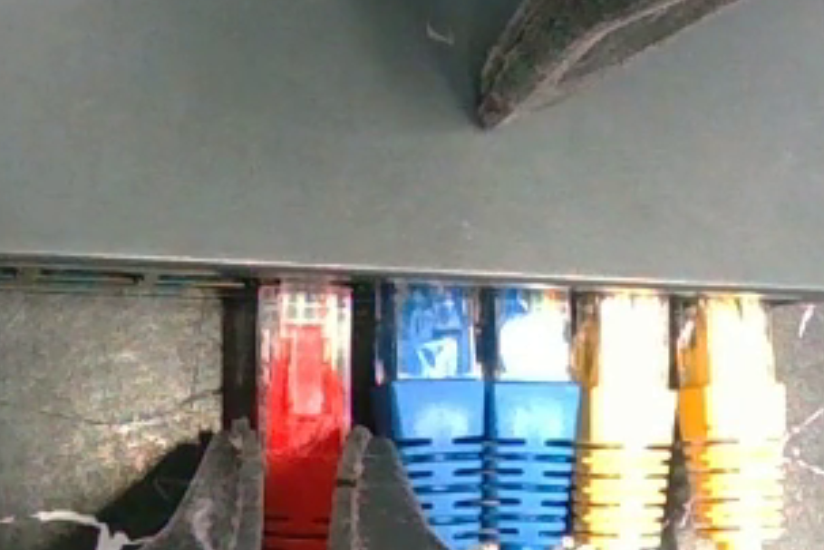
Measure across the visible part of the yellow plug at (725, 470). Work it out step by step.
True size ~ 1.3 cm
Edges: (689, 473), (781, 468)
Size in pixels = sqrt((781 - 689)**2 + (473 - 468)**2) = 92 px
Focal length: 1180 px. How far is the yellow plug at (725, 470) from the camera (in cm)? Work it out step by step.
Depth = focal length * true size / size in pixels = 1180 * 1.3 / 92 = 16.7 cm
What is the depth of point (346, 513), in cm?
11.3
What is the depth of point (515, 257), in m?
0.149
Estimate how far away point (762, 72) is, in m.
0.165
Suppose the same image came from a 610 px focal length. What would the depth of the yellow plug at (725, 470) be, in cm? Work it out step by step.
Depth = focal length * true size / size in pixels = 610 * 1.3 / 92 = 8.6 cm
